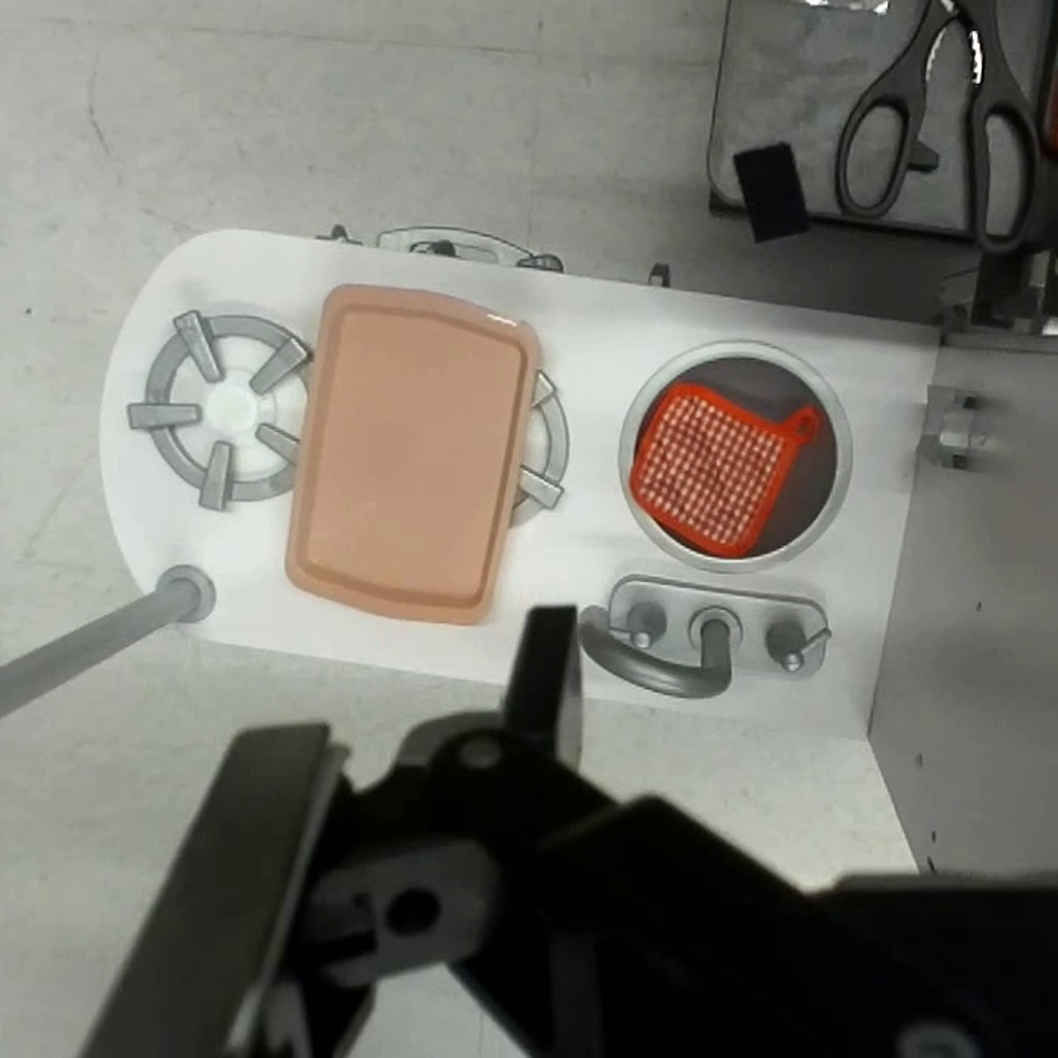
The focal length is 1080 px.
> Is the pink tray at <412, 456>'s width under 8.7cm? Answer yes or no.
No.
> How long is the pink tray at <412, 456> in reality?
23cm.
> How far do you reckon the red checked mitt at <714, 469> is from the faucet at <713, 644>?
14cm.
